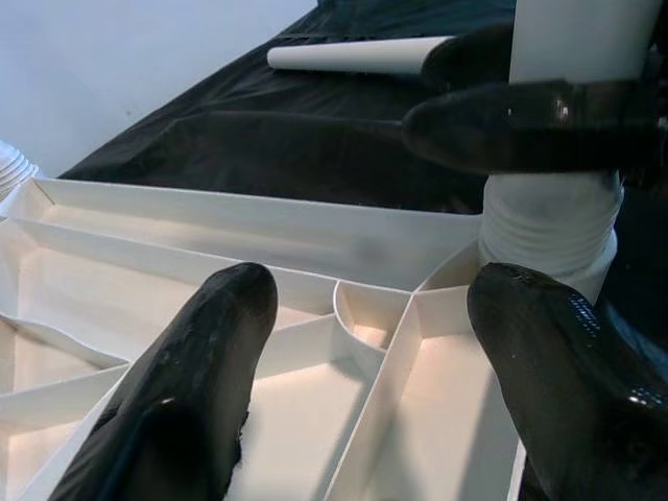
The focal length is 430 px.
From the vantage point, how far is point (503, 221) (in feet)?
0.518

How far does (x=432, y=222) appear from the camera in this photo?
0.197 meters

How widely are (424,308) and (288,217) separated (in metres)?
0.099

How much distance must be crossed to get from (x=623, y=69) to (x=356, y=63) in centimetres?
33.7

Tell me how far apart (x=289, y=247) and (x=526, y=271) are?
0.170m

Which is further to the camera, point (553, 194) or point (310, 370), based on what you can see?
point (310, 370)

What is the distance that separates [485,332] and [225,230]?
20.3 centimetres

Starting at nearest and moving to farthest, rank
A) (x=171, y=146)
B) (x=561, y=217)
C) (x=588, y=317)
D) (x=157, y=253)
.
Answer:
(x=588, y=317)
(x=561, y=217)
(x=157, y=253)
(x=171, y=146)

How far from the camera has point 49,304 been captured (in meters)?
0.263

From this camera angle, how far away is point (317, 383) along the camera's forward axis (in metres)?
0.175

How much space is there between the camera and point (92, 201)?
31.2cm

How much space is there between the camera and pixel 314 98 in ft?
1.323

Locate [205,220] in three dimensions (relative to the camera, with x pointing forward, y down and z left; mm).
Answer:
(269, -17, 83)

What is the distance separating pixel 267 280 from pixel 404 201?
0.170 meters

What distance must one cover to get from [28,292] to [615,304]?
332 mm

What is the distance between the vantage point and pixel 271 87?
450 mm

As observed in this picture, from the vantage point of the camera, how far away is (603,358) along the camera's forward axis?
6.1 centimetres

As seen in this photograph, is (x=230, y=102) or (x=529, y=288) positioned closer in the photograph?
(x=529, y=288)

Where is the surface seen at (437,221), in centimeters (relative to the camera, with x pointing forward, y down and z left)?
(19.5, -1.2, -4.7)

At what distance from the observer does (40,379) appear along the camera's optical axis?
216mm

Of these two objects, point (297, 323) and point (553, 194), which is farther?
point (297, 323)

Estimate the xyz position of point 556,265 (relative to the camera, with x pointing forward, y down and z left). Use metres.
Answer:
(0.156, 0.007, -0.082)

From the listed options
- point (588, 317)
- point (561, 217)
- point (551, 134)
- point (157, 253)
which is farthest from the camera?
point (157, 253)
